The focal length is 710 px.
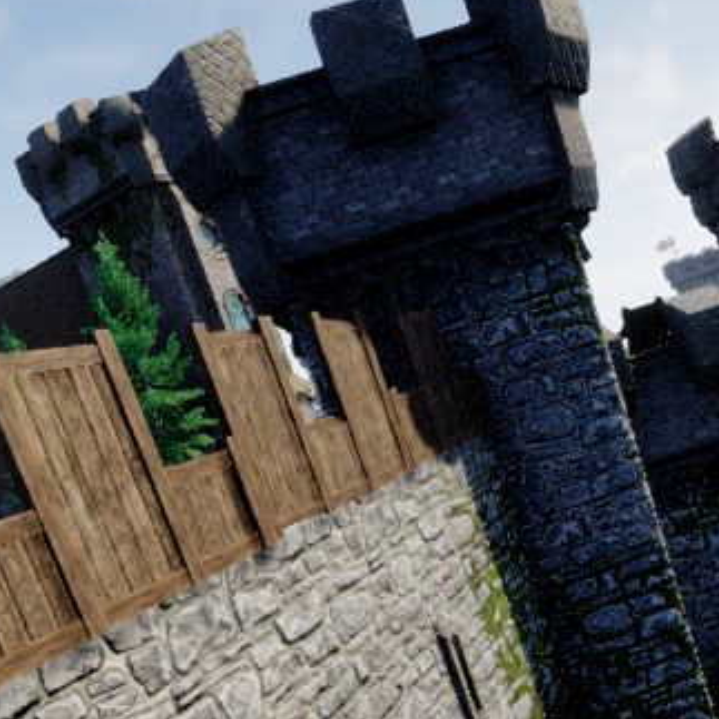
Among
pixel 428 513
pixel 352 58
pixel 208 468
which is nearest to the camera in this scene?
pixel 208 468

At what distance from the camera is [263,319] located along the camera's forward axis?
8022mm

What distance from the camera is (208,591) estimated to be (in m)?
6.24

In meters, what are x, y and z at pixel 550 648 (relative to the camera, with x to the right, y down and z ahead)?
(3.29, 5.00, 11.36)

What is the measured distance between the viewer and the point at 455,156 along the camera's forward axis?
466 inches

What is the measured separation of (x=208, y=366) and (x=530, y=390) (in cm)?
655

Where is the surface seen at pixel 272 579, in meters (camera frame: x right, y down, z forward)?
(-0.83, 2.16, 6.87)

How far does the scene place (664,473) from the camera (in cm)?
1638

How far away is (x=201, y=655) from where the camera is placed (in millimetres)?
5933

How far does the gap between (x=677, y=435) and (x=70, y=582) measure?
14786mm

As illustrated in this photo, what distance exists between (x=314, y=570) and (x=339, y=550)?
0.50 meters

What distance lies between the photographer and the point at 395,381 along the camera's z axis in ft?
39.9

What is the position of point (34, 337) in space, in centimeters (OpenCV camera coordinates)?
(-1712, -70, 4253)

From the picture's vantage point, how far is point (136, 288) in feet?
102

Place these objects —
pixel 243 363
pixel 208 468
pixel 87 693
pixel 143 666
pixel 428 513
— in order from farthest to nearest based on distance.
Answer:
pixel 428 513 > pixel 243 363 > pixel 208 468 > pixel 143 666 > pixel 87 693

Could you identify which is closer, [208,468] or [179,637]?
[179,637]

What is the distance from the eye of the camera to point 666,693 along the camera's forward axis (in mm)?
11516

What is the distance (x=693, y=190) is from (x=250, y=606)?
25.8 meters

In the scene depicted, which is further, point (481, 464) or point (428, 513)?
point (481, 464)

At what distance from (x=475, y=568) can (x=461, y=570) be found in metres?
0.42

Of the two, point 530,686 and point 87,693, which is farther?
point 530,686

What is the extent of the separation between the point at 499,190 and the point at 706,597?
39.2 ft

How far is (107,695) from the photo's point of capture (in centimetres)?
520
